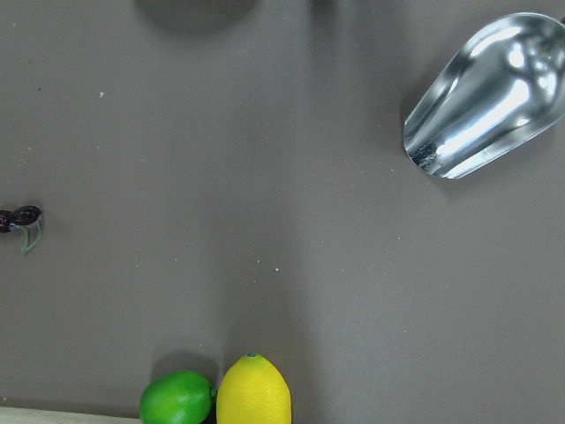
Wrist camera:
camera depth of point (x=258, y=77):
389mm
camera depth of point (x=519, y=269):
366mm
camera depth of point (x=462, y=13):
367mm
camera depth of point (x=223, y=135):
394mm
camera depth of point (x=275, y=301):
393mm
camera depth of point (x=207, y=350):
401mm
